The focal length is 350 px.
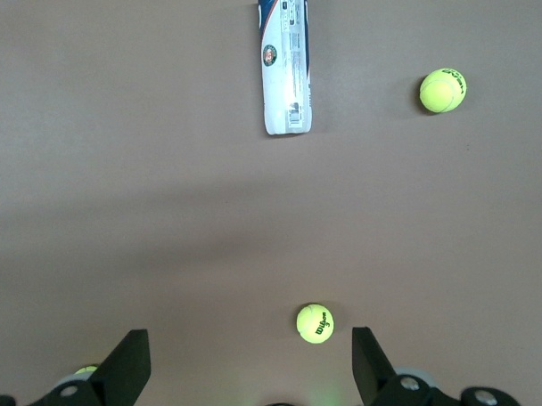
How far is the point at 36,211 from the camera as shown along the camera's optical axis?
0.64m

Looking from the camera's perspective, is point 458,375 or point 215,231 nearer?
point 215,231

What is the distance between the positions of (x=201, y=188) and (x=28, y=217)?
0.33 m

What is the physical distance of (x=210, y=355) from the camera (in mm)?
692

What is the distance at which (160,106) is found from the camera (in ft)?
1.94

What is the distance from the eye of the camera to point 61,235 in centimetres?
64.4

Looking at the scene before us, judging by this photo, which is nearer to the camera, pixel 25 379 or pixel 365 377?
pixel 365 377

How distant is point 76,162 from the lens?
2.016 ft

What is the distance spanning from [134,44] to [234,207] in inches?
12.50

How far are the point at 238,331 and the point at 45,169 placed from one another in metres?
0.47

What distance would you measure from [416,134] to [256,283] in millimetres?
396

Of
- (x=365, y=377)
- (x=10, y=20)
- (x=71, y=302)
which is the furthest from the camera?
(x=71, y=302)

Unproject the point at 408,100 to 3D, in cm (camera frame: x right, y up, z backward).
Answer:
(23.4, 17.4, -58.3)

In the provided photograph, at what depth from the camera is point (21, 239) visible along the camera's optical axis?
647 millimetres

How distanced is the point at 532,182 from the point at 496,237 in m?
0.12

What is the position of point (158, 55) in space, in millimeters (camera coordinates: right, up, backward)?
(-187, 245, -575)

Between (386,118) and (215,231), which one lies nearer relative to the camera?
(386,118)

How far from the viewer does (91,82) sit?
0.58 meters

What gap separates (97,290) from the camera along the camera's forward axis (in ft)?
2.19

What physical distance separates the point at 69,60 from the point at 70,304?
45.4 cm

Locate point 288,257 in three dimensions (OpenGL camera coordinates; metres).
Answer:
(0.033, -0.103, -0.646)

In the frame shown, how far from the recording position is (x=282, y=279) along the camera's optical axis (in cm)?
65.5

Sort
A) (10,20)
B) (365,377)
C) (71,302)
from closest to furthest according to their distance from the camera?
(365,377)
(10,20)
(71,302)
